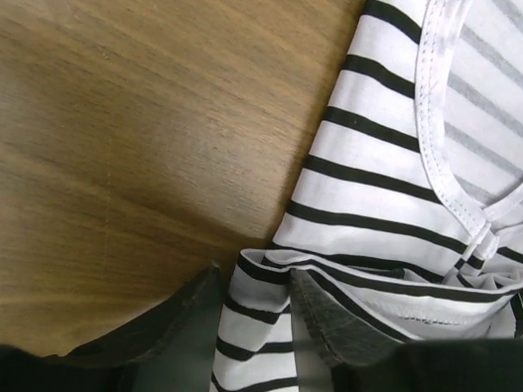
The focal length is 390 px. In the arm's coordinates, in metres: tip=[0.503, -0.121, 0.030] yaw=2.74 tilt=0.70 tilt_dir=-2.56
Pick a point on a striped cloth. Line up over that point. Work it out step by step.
Striped cloth: pixel (442, 176)
Where the gripper would land: (254, 276)
Offset right in the image ≈ 0.091 m
Offset up in the image ≈ 0.032 m
Image right, in the arm's axes = (cos(yaw), sin(yaw)) = (cos(2.74), sin(2.74)) = (-0.920, 0.391)
Image up, in the arm's axes = (-sin(yaw), cos(yaw)) = (-0.391, -0.920)
Move = offset right × image right + offset up × image up = 0.091 × (-0.920, 0.391) + 0.032 × (-0.391, -0.920) = (-0.096, 0.006) m
New position = tip + move = (0.503, -0.121) + (-0.096, 0.006) = (0.407, -0.115) m
Length of the move = √((-0.096)² + 0.006²) = 0.096 m
Lined up before the move (within 0.02 m)? 0.096 ≥ 0.02, so no
